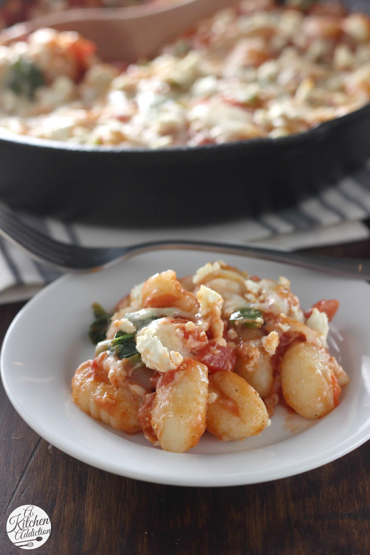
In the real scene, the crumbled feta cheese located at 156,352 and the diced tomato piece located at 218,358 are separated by 3 cm, point to point.
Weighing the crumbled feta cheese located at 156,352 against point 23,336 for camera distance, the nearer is the crumbled feta cheese located at 156,352.
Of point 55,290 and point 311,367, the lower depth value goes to point 311,367.
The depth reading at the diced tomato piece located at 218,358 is 32 cm.
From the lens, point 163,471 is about 28 cm away.
